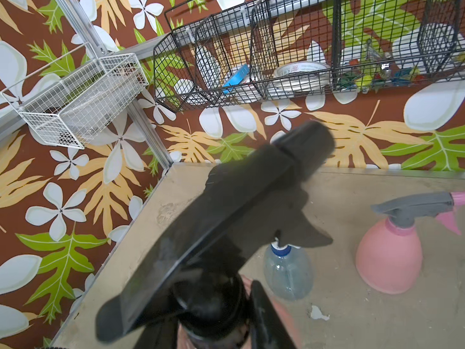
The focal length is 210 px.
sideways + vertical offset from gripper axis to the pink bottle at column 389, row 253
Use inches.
Move the gripper 10.2 inches right and 5.9 inches down.
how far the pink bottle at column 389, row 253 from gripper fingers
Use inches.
It measures 13.5 inches.
